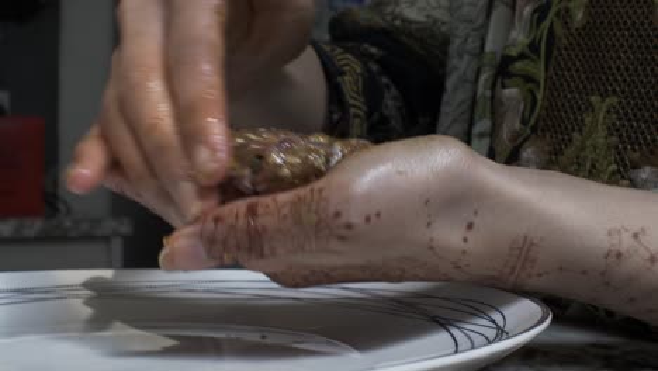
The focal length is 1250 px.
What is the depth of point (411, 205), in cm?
58.1
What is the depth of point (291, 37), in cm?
80.5
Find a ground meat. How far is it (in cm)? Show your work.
Position in the image: (281, 160)
Edges: (228, 173), (369, 142)
Apparent span = sqrt((369 - 228)**2 + (173 - 142)**2) = 144 px
Real span ~ 7.0 cm
Distance = focal length * real span / apparent span = 1250 * 7.0 / 144 = 60.8 cm
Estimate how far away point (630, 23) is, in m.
0.822
